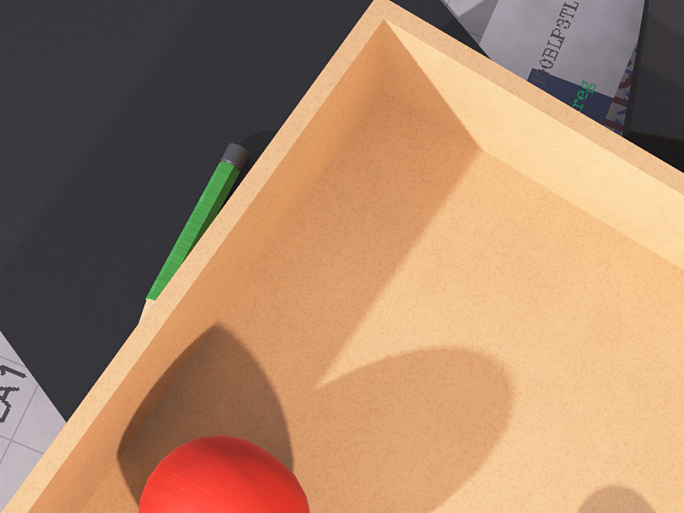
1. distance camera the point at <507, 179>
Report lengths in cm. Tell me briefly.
Approximately 87.2 cm.
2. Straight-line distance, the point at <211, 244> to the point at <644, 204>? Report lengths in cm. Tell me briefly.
18.3 cm
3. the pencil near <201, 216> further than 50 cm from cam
yes
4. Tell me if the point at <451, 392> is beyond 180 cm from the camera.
no
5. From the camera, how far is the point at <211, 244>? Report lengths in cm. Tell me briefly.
The depth is 78.7 cm.
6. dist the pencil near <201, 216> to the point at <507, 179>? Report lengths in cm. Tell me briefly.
approx 13.7 cm
